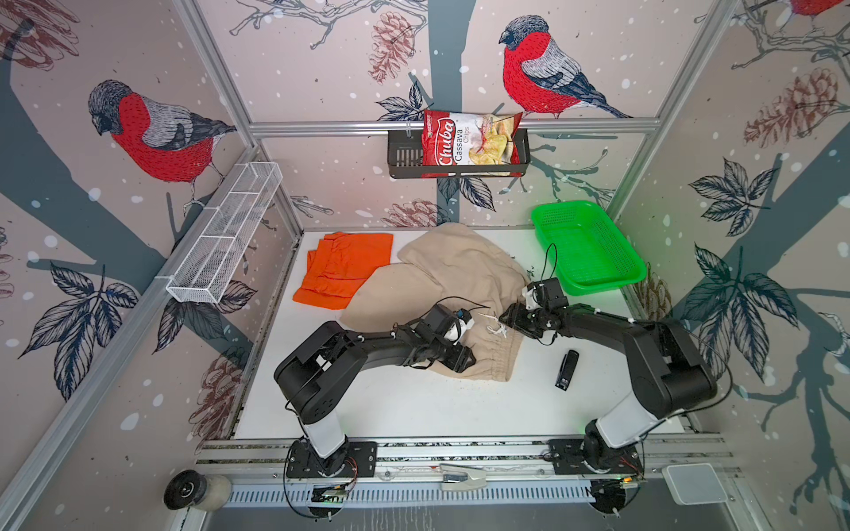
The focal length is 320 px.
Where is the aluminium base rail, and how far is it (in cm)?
(513, 471), 73.4 cm
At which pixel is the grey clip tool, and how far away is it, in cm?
(455, 477), 70.6 cm
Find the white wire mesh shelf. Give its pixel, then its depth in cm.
(255, 186), 92.0 cm
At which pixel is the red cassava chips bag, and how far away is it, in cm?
(450, 138), 88.8 cm
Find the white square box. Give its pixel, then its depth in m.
(691, 484), 0.698 m
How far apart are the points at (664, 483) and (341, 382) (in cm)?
76.8
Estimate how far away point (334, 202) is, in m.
1.190
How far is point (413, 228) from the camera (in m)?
1.267
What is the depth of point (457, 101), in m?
0.926
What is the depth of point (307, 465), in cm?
73.8
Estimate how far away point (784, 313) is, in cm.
62.3
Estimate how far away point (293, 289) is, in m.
1.066
